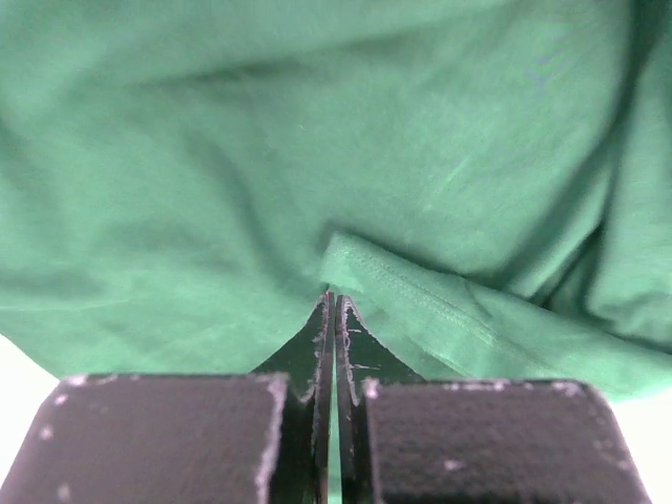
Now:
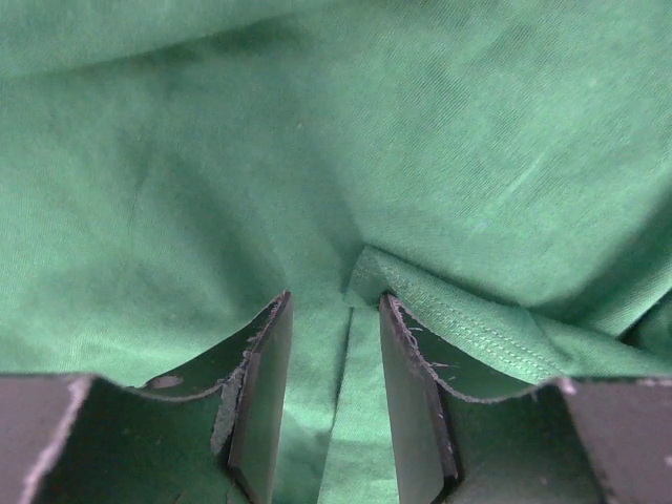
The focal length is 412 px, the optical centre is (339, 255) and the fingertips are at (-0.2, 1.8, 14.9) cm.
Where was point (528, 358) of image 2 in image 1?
[459, 309]
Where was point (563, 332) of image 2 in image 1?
[487, 295]
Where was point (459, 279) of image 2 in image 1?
[410, 247]
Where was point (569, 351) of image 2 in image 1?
[490, 309]
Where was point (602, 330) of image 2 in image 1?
[516, 292]
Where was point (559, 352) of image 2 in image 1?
[481, 309]
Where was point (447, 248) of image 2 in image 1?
[402, 221]
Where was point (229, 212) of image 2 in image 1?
[247, 186]
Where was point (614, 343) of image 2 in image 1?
[527, 303]
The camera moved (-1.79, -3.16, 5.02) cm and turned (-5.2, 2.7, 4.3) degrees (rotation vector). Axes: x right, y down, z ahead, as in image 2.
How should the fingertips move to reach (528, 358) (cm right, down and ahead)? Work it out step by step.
In image 1: (459, 309)
Lens distortion: small
Corrected for the turn = (459, 309) rotated by (5.2, -2.7, -4.3) degrees = (440, 263)
Parallax in y = 263 - 358 = -95 px
Pixels from centre = 263 - 255 = 8 px
Depth = (focal length · move down - pixels from centre · move ahead) / parallax = (412 · (-3.16) - 8 · 5.02) / (-95) = (-1301.92 - 40.16) / (-95) = -1342.08 / (-95) = 14.1 cm
Right of the camera = (x - centre x) · depth / focal length = (528 - 339) · 14.1 / 412 = 6.5 cm
Down from the camera = (y - centre y) · depth / focal length = (358 - 255) · 14.1 / 412 = 3.5 cm
From the fingertips = (right, down, depth) - fingertips = (6.5, 3.5, 14.1) - (-0.2, 1.8, 14.9) = (6.7, 1.7, -0.8) cm
Between the fingers? no
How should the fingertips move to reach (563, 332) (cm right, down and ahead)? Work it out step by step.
In image 1: (487, 295)
Lens distortion: small
Corrected for the turn = (487, 295) rotated by (5.2, -2.7, -4.3) degrees = (466, 247)
Parallax in x = 466 - 563 = -97 px
Pixels from centre = 466 - 339 = 127 px
Depth = (focal length · move right - pixels from centre · move ahead) / parallax = (412 · (-1.79) - 127 · 5.02) / (-97) = (-737.48 - 637.54) / (-97) = -1375.02 / (-97) = 14.2 cm
Right of the camera = (x - centre x) · depth / focal length = (563 - 339) · 14.2 / 412 = 7.7 cm
Down from the camera = (y - centre y) · depth / focal length = (332 - 255) · 14.2 / 412 = 2.7 cm
From the fingertips = (right, down, depth) - fingertips = (7.7, 2.7, 14.2) - (-0.2, 1.8, 14.9) = (7.9, 0.9, -0.7) cm
Between the fingers? no
